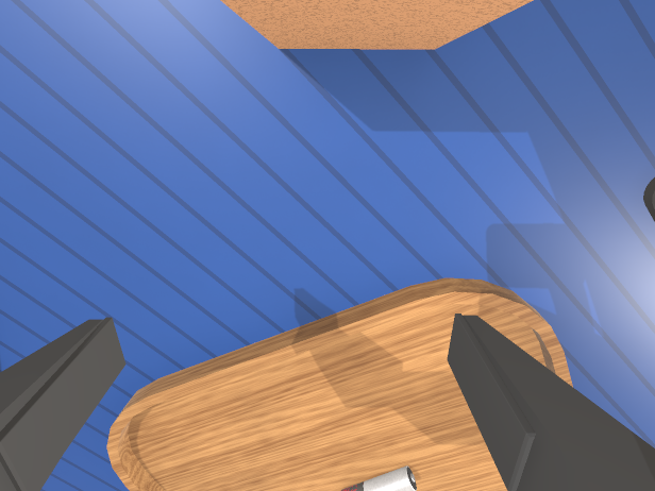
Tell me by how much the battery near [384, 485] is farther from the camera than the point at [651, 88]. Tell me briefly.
The battery near [384, 485] is 0.081 m farther back.
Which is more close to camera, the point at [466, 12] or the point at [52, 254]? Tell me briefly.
Pretty sure it's the point at [466, 12].
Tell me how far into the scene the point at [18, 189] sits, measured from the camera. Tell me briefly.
Maybe 0.173 m.
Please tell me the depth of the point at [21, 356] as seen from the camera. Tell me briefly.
0.214 m, roughly.
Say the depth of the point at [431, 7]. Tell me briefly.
Around 0.078 m.
